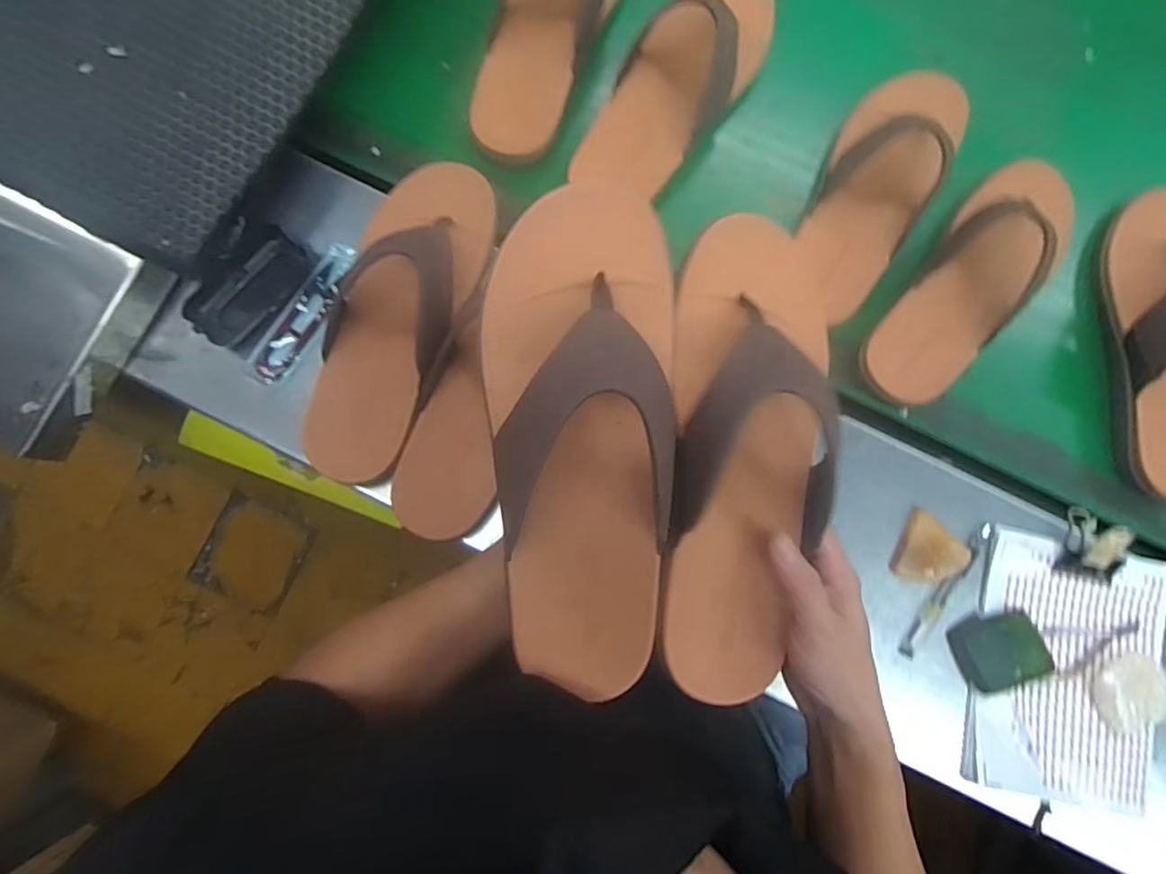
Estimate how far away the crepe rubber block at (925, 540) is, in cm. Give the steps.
Edge pixels: (899, 536), (967, 564)
Physical span ~ 6.4 cm
Apparent span = sqrt((967 - 899)**2 + (564 - 536)**2) = 74 px
Focal length ~ 590 px
Depth = focal length * physical span / apparent span = 590 * 6.4 / 74 = 51.0 cm
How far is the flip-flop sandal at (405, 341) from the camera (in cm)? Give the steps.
Edge pixels: (466, 165), (321, 474)
Physical span ~ 28.3 cm
Apparent span = sqrt((466 - 321)**2 + (474 - 165)**2) = 341 px
Depth = focal length * physical span / apparent span = 590 * 28.3 / 341 = 49.0 cm
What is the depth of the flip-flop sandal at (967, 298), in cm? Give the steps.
Edge pixels: (1056, 170), (888, 402)
Physical span ~ 25.3 cm
Apparent span = sqrt((1056 - 888)**2 + (402 - 170)**2) = 286 px
Depth = focal length * physical span / apparent span = 590 * 25.3 / 286 = 52.2 cm
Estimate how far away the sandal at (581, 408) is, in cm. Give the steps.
Edge pixels: (574, 182), (587, 700)
Physical span ~ 27.9 cm
Apparent span = sqrt((587 - 574)**2 + (700 - 182)**2) = 518 px
Depth = focal length * physical span / apparent span = 590 * 27.9 / 518 = 31.8 cm
